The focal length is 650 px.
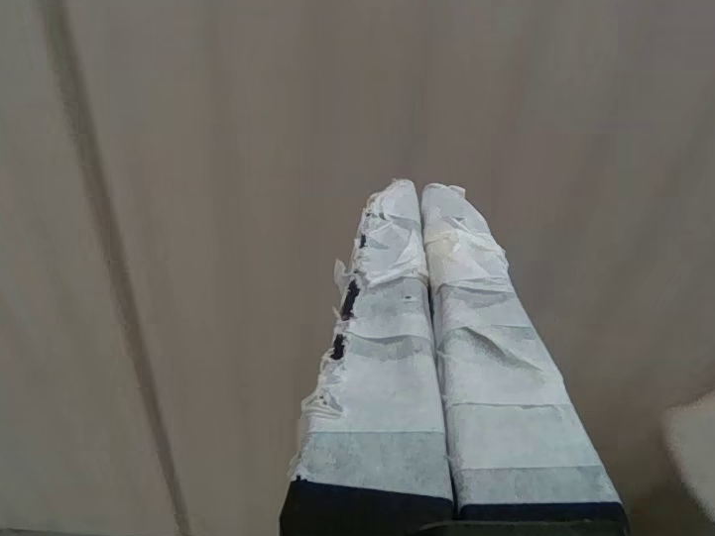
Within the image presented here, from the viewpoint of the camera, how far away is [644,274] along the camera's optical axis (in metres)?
0.380

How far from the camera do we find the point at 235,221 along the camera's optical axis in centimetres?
36.5

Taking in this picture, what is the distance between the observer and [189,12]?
274 millimetres

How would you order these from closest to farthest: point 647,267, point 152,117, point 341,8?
1. point 341,8
2. point 152,117
3. point 647,267

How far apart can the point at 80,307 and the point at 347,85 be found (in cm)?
24.9

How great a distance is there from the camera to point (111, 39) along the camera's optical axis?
284mm

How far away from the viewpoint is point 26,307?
17.05 inches

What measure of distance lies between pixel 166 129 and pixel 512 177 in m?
0.178

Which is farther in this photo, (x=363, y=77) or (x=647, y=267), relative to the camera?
(x=647, y=267)

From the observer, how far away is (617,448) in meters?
0.519

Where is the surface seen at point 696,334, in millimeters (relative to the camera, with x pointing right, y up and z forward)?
(221, -43, 416)

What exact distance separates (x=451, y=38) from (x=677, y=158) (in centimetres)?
13.5

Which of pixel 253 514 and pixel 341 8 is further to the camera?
pixel 253 514

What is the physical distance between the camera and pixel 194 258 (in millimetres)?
388

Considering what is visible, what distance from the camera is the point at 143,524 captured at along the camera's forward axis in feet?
2.236

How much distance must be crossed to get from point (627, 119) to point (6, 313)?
0.404 meters

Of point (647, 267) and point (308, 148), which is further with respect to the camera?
point (647, 267)

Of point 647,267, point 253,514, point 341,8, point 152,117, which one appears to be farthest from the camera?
point 253,514

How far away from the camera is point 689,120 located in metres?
0.303

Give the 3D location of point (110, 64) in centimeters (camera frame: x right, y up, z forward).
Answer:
(-11.4, 9.4, 29.5)

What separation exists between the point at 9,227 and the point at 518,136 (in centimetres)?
29.2

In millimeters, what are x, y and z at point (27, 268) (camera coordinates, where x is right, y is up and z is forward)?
(-206, 0, 404)

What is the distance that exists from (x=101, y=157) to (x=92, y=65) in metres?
0.054
